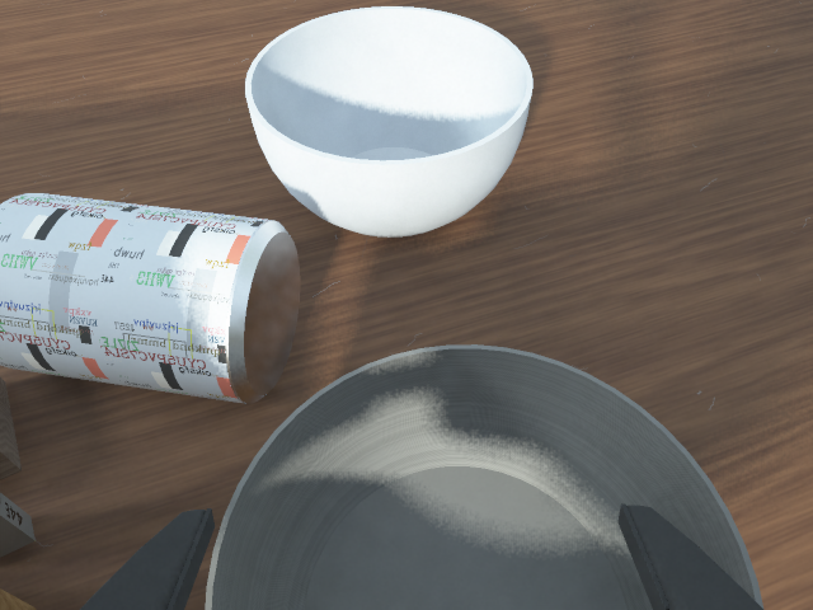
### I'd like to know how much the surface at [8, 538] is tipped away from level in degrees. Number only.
90

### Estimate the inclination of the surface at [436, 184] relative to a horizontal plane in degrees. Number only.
86

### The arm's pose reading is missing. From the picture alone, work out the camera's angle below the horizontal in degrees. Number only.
51

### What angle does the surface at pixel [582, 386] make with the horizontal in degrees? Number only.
89

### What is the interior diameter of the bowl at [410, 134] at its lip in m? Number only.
0.129

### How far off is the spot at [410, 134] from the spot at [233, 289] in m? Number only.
0.192

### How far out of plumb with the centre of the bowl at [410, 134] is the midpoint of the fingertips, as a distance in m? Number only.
0.217

